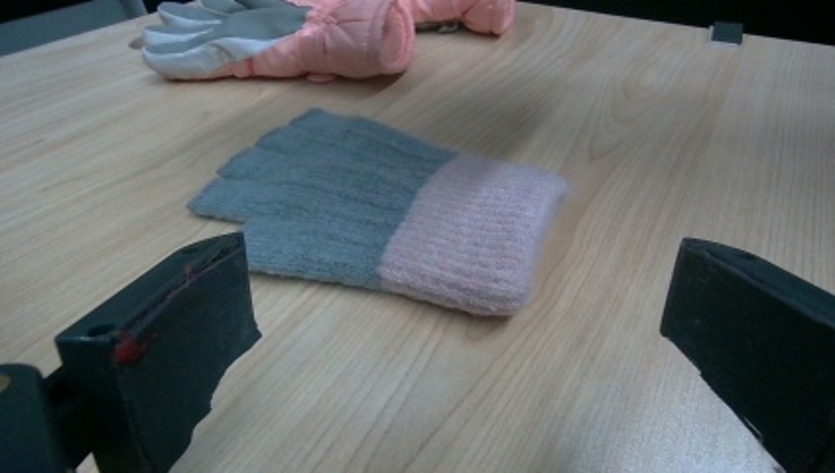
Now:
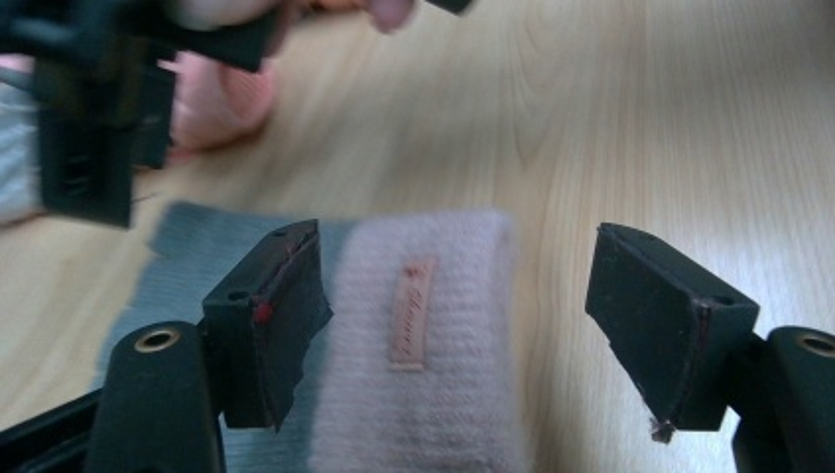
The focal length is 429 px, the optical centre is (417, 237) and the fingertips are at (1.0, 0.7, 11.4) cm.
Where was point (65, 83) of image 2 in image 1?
out of view
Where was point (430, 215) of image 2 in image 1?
[508, 163]
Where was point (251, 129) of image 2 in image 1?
[389, 74]
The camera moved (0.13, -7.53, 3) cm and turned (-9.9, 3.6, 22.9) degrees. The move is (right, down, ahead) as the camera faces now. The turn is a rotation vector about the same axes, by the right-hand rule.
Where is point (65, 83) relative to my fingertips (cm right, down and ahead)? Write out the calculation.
In image 1: out of view, so can't triangulate
Estimated depth ~ 10.3 cm
Right of the camera = (x - centre x) * depth / focal length = (65 - 417) * 10.3 / 429 = -8.5 cm
Down from the camera = (y - centre y) * depth / focal length = (83 - 237) * 10.3 / 429 = -3.7 cm
Offset = (right, down, depth) - fingertips = (-8.5, -3.7, 10.3) - (1.0, 0.7, 11.4) = (-9.5, -4.4, -1.1) cm
If I closed now, would that point be between the fingertips? no
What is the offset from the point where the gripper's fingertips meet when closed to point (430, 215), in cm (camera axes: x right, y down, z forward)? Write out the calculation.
In image 1: (508, 163)
Lens distortion: small
With the camera's turn undone = (508, 163) rotated by (9.9, -3.6, -22.9) degrees = (432, 60)
Shift in y = 60 - 215 = -155 px
Pixels from centre = 60 - 237 = -177 px
Depth = (focal length * move down - pixels from centre * move ahead) / shift = (429 * (-7.53) - (-177) * 3) / (-155) = (-3230.37 - (-531)) / (-155) = -2699.37 / (-155) = 17.4 cm
Right of the camera = (x - centre x) * depth / focal length = (430 - 417) * 17.4 / 429 = 0.5 cm
Down from the camera = (y - centre y) * depth / focal length = (215 - 237) * 17.4 / 429 = -0.9 cm
Offset = (right, down, depth) - fingertips = (0.5, -0.9, 17.4) - (1.0, 0.7, 11.4) = (-0.5, -1.6, 6.0) cm
If I closed now, would that point be between the fingertips? no
